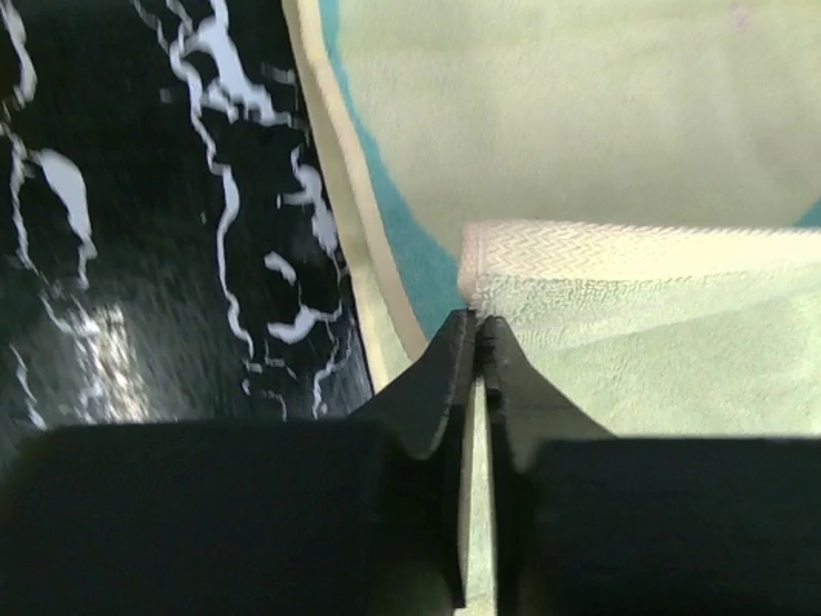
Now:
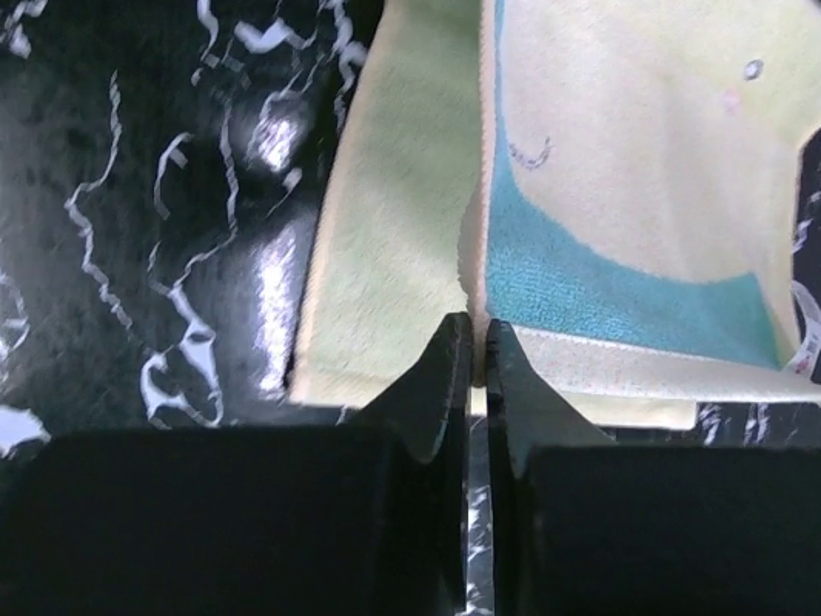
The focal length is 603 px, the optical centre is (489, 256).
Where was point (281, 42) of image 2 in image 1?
[313, 323]
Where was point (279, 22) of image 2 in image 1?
[304, 308]
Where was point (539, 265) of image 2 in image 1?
hidden
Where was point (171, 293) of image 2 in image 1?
hidden
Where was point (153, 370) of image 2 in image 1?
out of view
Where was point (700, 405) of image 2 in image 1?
out of view
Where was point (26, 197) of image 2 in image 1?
hidden
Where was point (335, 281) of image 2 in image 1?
hidden
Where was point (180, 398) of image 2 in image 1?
out of view
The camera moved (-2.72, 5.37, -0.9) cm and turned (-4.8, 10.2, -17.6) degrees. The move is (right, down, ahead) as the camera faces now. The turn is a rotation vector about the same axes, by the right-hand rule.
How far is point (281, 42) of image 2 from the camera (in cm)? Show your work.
In image 1: (313, 323)
Lens distortion: small
Without the rotation = (313, 323) rotated by (4.8, -10.2, 17.6) degrees = (186, 198)
Disparity in y = 198 - 42 = 156 px
Pixels from centre = 198 - 256 = -58 px
Depth = (focal length * move down - pixels from centre * move ahead) / disparity = (603 * 5.37 - (-58) * (-0.9)) / 156 = (3238.11 - 52.2) / 156 = 3185.91 / 156 = 20.4 cm
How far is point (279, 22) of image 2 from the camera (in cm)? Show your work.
In image 1: (304, 308)
Lens distortion: small
Without the rotation = (304, 308) rotated by (4.8, -10.2, 17.6) degrees = (180, 180)
Disparity in y = 180 - 22 = 158 px
Pixels from centre = 180 - 256 = -76 px
Depth = (focal length * move down - pixels from centre * move ahead) / disparity = (603 * 5.37 - (-76) * (-0.9)) / 158 = (3238.11 - 68.4) / 158 = 3169.71 / 158 = 20.1 cm
